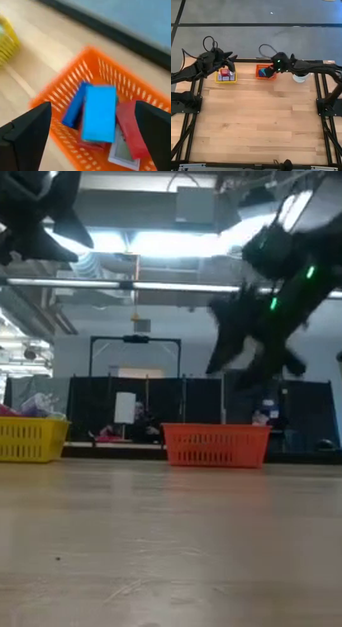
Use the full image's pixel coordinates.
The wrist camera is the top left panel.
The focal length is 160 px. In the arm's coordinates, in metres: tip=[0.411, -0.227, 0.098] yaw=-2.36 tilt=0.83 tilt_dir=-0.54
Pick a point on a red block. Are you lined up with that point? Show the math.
Red block: pixel (130, 129)
Going straight down, the gripper lands at: (106, 123)
Gap right in the picture ≈ 0.023 m
Gap up in the picture ≈ -0.005 m
Picture right, in the arm's axes = (cos(yaw), sin(yaw)) = (cos(-2.36), sin(-2.36)) = (-0.710, -0.704)
Picture up, in the arm's axes = (-sin(yaw), cos(yaw)) = (0.704, -0.710)
Move = gap right × picture right + gap up × picture up = 0.023 × (-0.710, -0.704) + (-0.005) × (0.704, -0.710) = (-0.020, -0.013) m
New position = tip + move = (0.411, -0.227) + (-0.020, -0.013) = (0.391, -0.240) m
Length of the move = √((-0.020)² + (-0.013)²) = 0.024 m
Lined up (within 0.02 m)? 0.024 ≥ 0.02, so no
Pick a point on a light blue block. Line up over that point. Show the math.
Light blue block: pixel (99, 114)
Going straight down, the gripper lands at: (106, 123)
Gap right in the picture ≈ -0.006 m
Gap up in the picture ≈ 0.009 m
Picture right, in the arm's axes = (cos(yaw), sin(yaw)) = (cos(-2.36), sin(-2.36)) = (-0.710, -0.704)
Picture up, in the arm's axes = (-sin(yaw), cos(yaw)) = (0.704, -0.710)
Move = gap right × picture right + gap up × picture up = -0.006 × (-0.710, -0.704) + 0.009 × (0.704, -0.710) = (0.011, -0.002) m
New position = tip + move = (0.411, -0.227) + (0.011, -0.002) = (0.422, -0.229) m
Length of the move = √(0.011² + (-0.002)²) = 0.011 m
Already lined up (within 0.02 m)? 0.011 < 0.02, so yes
